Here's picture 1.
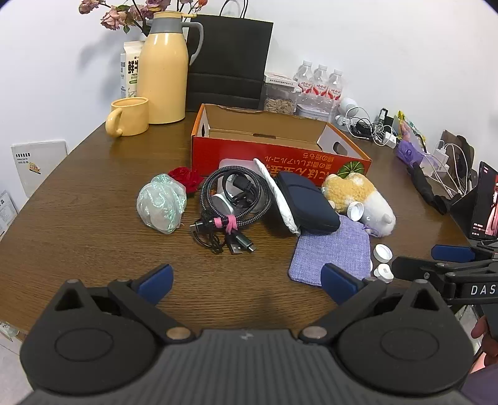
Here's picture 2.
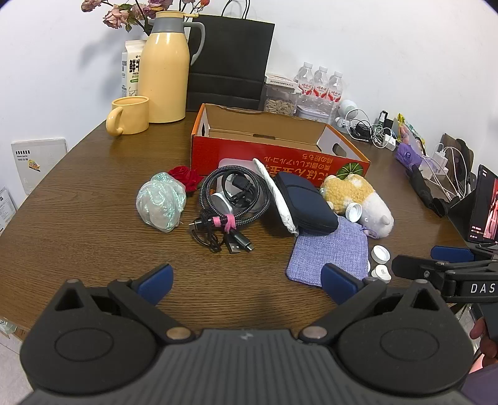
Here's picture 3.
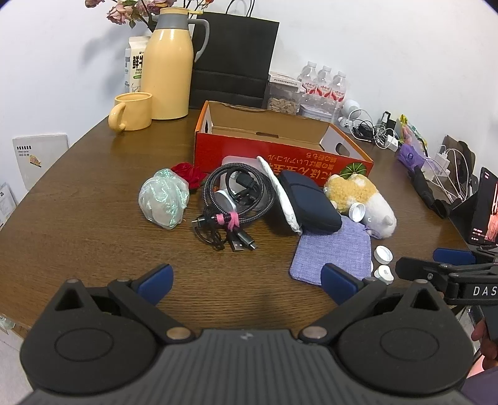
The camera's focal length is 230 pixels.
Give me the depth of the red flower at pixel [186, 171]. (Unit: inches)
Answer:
Around 12.2 inches.
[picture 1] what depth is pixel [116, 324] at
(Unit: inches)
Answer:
Pixel [116, 324] sits about 2.2 inches away.
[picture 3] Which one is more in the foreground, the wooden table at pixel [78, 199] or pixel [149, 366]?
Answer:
Closer: pixel [149, 366]
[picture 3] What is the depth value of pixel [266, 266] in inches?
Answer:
Depth: 10.0 inches.
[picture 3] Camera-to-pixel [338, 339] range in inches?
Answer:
Looks like 2.3 inches.
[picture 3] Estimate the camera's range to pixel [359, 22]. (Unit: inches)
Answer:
It's roughly 23.2 inches from the lens.
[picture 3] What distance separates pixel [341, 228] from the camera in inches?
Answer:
That's 11.9 inches.
